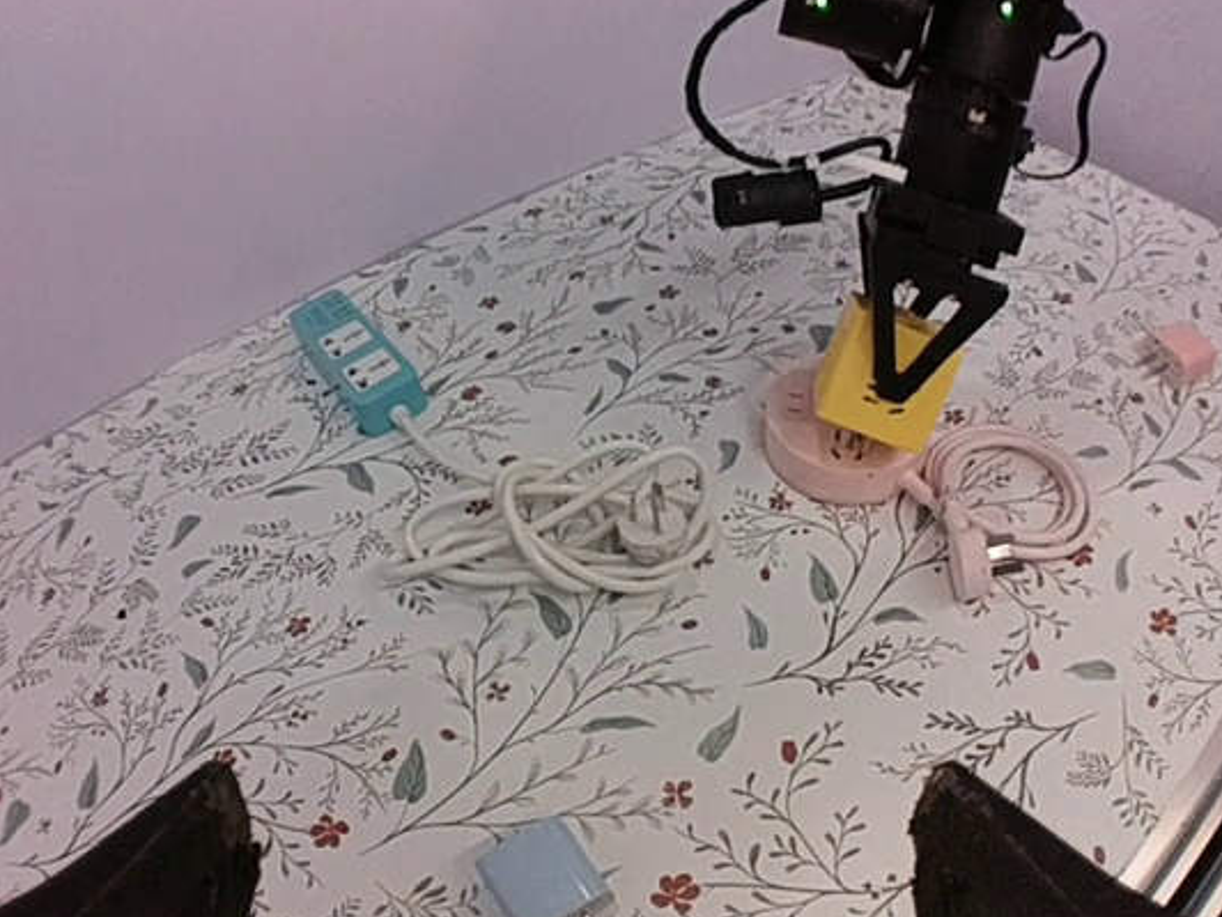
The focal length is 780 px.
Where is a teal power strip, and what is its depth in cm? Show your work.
Position in the image: (373, 382)
Edges: (328, 384), (386, 339)
Apparent span = sqrt((386 - 328)^2 + (384 - 339)^2) = 73 px
Actual span: about 5.3 cm
Depth = focal length * actual span / apparent span = 780 * 5.3 / 73 = 56.6 cm
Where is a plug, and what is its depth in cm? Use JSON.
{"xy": [547, 888], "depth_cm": 27.3}
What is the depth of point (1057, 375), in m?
0.468
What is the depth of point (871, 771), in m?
0.311
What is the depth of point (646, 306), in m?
0.584
